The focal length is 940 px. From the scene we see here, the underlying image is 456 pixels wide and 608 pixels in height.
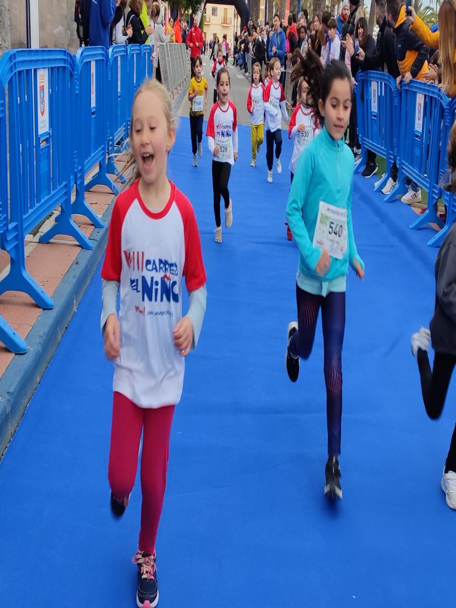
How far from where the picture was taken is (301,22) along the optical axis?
22.1m

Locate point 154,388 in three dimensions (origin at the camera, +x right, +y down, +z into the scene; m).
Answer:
(-0.26, 0.30, 3.30)

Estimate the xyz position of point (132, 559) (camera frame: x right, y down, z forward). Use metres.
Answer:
(-0.38, 1.02, 3.71)

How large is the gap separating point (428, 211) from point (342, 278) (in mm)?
6148

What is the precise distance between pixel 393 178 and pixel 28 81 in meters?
8.29

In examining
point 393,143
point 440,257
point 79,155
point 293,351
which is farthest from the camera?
point 393,143

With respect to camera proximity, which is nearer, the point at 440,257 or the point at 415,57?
the point at 440,257

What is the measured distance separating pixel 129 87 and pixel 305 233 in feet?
35.9

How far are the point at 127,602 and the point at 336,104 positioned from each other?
94.3 inches

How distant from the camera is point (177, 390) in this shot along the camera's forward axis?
3370 mm

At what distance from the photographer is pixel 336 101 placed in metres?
4.35

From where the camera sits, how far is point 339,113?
4362 millimetres

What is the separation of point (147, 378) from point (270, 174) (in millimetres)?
11326

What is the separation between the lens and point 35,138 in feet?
21.8

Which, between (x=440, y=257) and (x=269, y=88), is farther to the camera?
(x=269, y=88)

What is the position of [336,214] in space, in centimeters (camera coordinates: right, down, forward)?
(52, -44, 454)

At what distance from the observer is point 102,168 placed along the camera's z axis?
452 inches

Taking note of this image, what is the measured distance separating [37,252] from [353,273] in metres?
2.90

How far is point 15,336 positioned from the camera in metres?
5.47

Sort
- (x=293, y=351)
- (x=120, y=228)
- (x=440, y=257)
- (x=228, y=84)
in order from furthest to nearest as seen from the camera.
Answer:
1. (x=228, y=84)
2. (x=293, y=351)
3. (x=440, y=257)
4. (x=120, y=228)

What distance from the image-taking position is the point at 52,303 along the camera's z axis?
641 centimetres

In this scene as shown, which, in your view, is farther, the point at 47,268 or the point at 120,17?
the point at 120,17

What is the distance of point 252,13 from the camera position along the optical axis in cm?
7609
